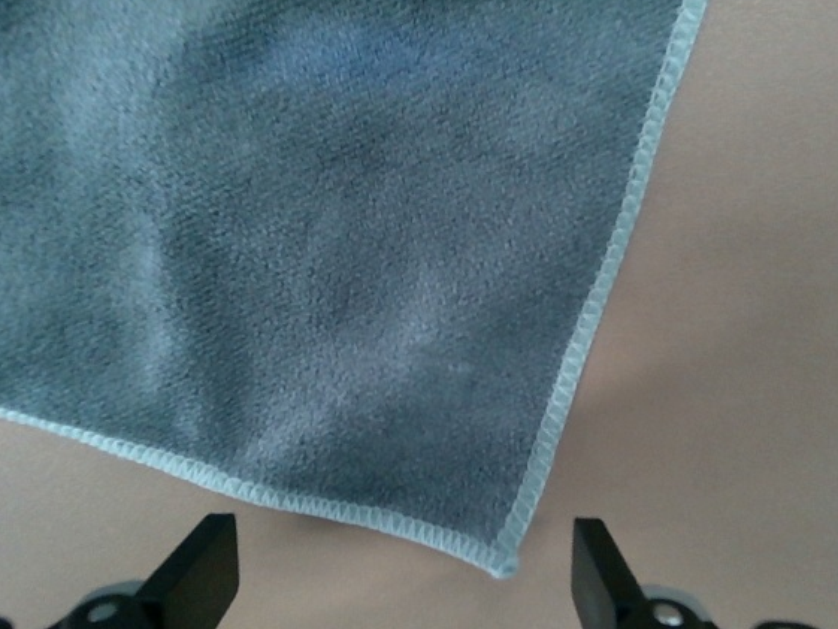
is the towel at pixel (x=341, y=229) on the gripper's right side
Nope.

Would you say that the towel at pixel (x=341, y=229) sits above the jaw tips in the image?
Yep.

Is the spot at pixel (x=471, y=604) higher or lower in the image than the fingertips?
Lower.

